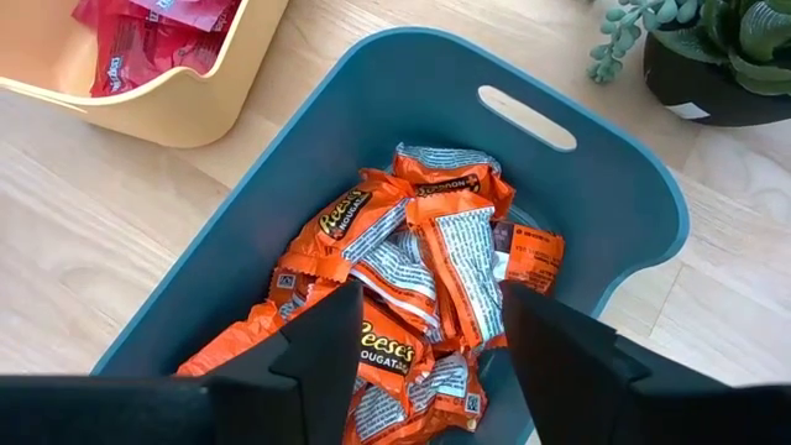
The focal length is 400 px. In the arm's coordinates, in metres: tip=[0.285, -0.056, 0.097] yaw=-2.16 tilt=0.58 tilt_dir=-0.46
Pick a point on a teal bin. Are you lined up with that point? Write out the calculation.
Teal bin: pixel (617, 186)
Spot straight below the gripper: (434, 301)
Offset right in the picture ≈ 0.073 m
Offset up in the picture ≈ 0.044 m
Picture right, in the arm's axes = (cos(yaw), sin(yaw)) = (cos(-2.16), sin(-2.16)) = (-0.556, -0.831)
Picture up, in the arm's axes = (-sin(yaw), cos(yaw)) = (0.831, -0.556)
Move = offset right × picture right + offset up × picture up = 0.073 × (-0.556, -0.831) + 0.044 × (0.831, -0.556) = (-0.004, -0.085) m
New position = tip + move = (0.285, -0.056) + (-0.004, -0.085) = (0.281, -0.141) m
Length of the move = √((-0.004)² + (-0.085)²) = 0.085 m
Lined up (within 0.02 m)? 0.085 ≥ 0.02, so no
